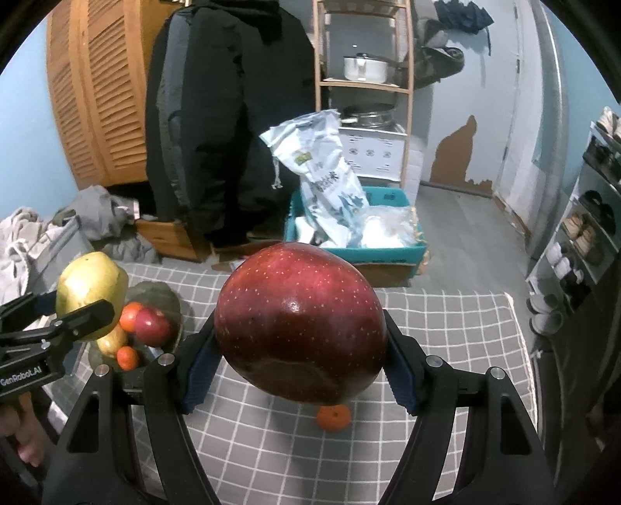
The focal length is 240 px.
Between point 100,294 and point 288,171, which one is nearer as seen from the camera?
point 100,294

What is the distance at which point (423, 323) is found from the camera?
37.1 cm

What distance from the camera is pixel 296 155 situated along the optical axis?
0.521m

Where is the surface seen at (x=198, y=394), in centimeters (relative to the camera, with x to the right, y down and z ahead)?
(-3.6, 5.1, 6.8)

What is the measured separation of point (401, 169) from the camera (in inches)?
27.51

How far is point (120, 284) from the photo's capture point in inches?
5.75

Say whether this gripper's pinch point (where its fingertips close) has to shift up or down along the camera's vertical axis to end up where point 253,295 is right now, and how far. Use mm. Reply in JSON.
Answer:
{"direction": "up", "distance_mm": 22}

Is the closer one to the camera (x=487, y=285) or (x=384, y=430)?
(x=384, y=430)

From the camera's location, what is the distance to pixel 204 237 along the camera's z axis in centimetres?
99.6

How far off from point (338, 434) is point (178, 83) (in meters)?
0.814

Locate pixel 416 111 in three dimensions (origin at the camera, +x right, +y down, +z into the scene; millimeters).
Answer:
(506, -609, 823)

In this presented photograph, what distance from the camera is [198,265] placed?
1014mm

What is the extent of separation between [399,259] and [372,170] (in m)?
0.329

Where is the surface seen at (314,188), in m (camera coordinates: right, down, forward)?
(0.034, -0.152, 0.567)

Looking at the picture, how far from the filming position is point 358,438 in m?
0.252

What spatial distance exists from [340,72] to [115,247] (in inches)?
46.99

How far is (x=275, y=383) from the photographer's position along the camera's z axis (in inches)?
3.28

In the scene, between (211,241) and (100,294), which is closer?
(100,294)

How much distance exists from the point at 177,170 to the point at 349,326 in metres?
0.685

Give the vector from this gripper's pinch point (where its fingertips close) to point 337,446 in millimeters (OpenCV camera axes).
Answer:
(49, 230, 117)

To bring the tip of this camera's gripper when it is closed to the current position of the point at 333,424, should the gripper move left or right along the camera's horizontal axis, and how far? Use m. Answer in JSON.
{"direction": "right", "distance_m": 0.042}

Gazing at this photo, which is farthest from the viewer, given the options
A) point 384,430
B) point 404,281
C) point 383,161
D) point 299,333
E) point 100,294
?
point 383,161

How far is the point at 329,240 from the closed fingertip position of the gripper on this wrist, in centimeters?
49.3

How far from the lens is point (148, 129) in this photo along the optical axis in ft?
1.812

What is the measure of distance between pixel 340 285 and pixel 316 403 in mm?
54

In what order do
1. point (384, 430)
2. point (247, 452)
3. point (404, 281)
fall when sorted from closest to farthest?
point (247, 452), point (384, 430), point (404, 281)

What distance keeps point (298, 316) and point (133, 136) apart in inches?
36.33
